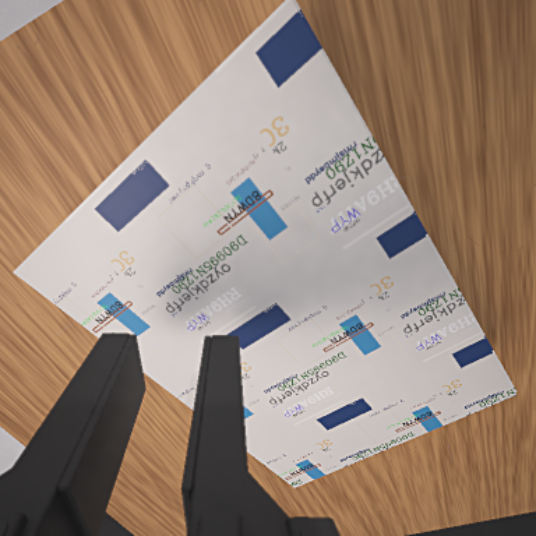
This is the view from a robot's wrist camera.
Input: Quick one: fingertip distance to the book @ <277, 264>? I need it in cm.
Output: 4.7
Input: What is the up/down distance the TCP must travel in the tool frame to align with point <441, 197>? I need it in cm. Positive means up.
Output: 3.5
Input: After going 7cm forward, am I still short of point <441, 197>? Reply YES or NO.
Output: NO
Input: Lateral offset, tool tip to point <441, 197>? I need it in cm. Positive means right.
Output: 10.6
